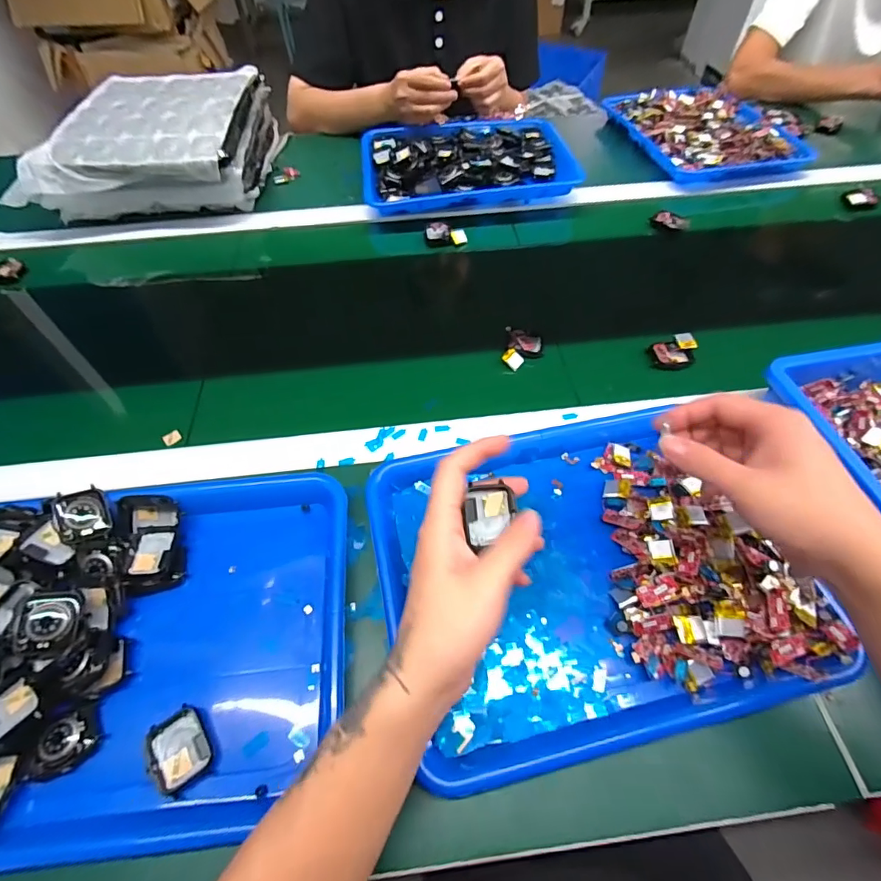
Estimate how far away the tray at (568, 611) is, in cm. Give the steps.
Edges: (421, 760), (866, 667)
True span ≈ 36.5 cm
Apparent span = √((866 - 421)² + (760 - 667)²) = 455 px
Focal length ≈ 460 px
Depth = focal length · true span / apparent span = 460 · 36.5 / 455 = 36.9 cm
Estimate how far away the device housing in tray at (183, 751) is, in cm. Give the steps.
Edges: (149, 773), (209, 732)
True span ≈ 5.0 cm
Apparent span = √((209 - 149)² + (773 - 732)²) = 73 px
Depth = focal length · true span / apparent span = 460 · 5.0 / 73 = 31.5 cm
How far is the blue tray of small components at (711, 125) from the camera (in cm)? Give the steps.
Edges: (602, 101), (815, 158)
True span ≈ 38.9 cm
Apparent span = √((815 - 602)² + (158 - 101)²) = 220 px
Depth = focal length · true span / apparent span = 460 · 38.9 / 220 = 81.3 cm
